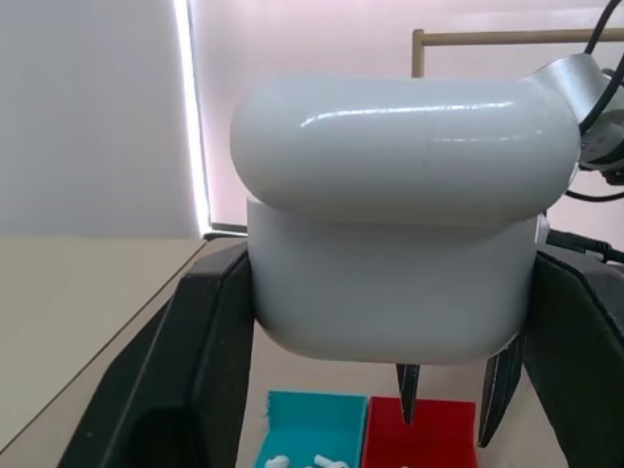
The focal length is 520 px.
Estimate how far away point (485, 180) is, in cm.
7.3
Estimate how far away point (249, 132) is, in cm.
7.6
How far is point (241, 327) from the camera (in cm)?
8.8
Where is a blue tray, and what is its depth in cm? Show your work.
Location: (340, 415)
Endpoints: (259, 455), (358, 467)
Size in pixels = √((358 − 259)² + (467 − 455)²) = 100 px
Actual size ≈ 6.6 cm
Distance from the camera = focal length × actual size ÷ size in pixels = 520 × 6.6 ÷ 100 = 34.3 cm
